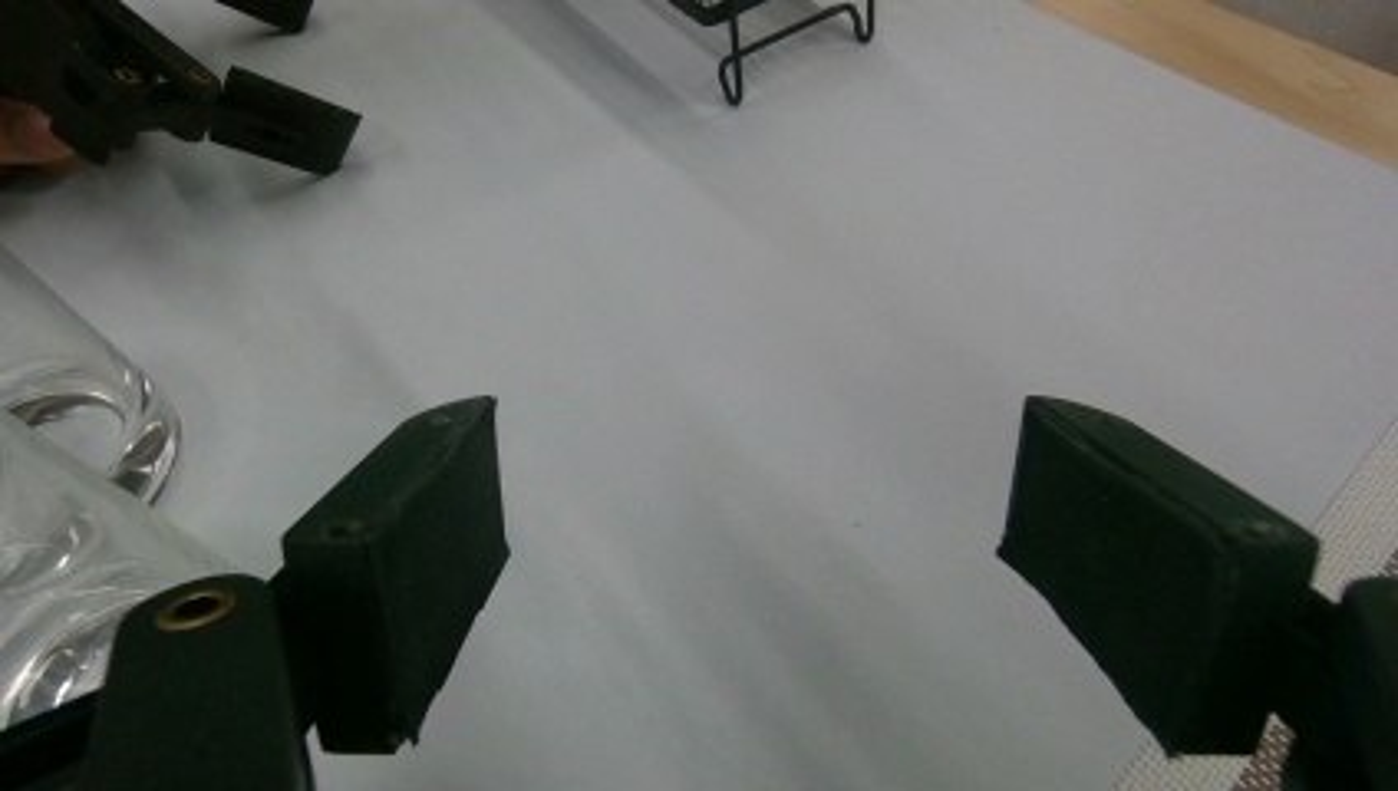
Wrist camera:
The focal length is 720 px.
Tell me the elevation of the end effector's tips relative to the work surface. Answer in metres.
0.065 m
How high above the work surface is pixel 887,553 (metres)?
0.000 m
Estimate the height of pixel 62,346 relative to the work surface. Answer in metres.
0.019 m
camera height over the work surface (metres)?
0.165 m
